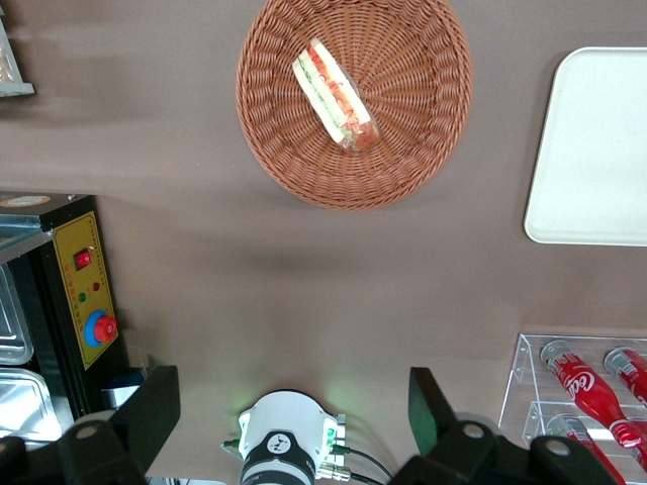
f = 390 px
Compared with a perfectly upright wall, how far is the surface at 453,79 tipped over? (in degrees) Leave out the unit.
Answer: 24
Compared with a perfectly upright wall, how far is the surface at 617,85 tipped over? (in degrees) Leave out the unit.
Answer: 90
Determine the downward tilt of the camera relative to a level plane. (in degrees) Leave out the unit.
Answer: 69
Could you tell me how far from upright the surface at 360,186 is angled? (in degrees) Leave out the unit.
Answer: 37
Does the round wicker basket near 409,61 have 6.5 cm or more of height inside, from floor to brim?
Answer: No.
